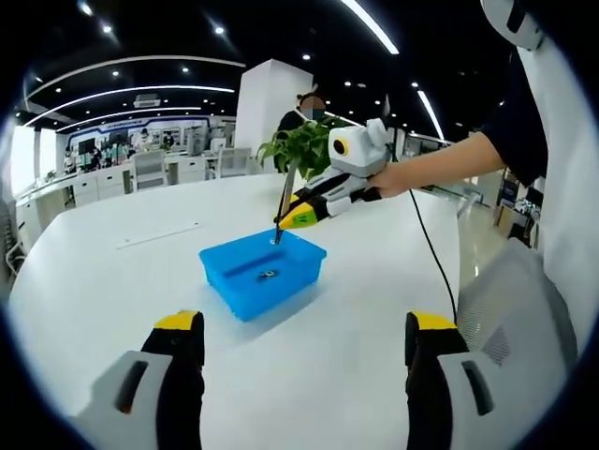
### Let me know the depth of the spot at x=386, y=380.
0.155 metres

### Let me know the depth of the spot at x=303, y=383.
0.154 metres

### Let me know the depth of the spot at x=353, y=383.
0.154 metres

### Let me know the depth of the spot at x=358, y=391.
0.145 metres

